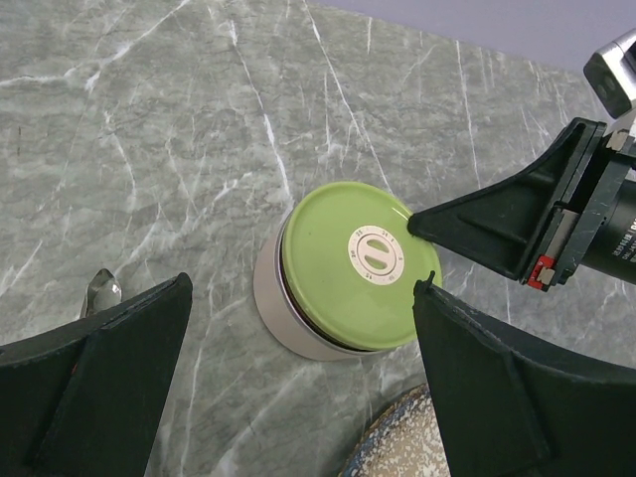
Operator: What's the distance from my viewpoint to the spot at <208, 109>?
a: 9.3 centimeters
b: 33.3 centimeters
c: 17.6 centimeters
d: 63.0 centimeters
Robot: b
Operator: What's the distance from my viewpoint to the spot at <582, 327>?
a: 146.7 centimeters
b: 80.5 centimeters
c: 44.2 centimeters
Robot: c
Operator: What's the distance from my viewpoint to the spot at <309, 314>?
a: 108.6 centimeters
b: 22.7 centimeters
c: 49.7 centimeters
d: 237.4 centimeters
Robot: b
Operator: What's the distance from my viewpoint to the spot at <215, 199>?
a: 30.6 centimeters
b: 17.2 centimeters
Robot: a
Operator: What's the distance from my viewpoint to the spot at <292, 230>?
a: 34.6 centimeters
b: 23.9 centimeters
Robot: b
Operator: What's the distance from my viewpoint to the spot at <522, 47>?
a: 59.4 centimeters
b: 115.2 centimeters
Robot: a
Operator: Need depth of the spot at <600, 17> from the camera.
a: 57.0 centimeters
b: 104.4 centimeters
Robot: a
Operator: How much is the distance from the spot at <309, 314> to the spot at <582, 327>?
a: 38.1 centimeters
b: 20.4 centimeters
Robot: a
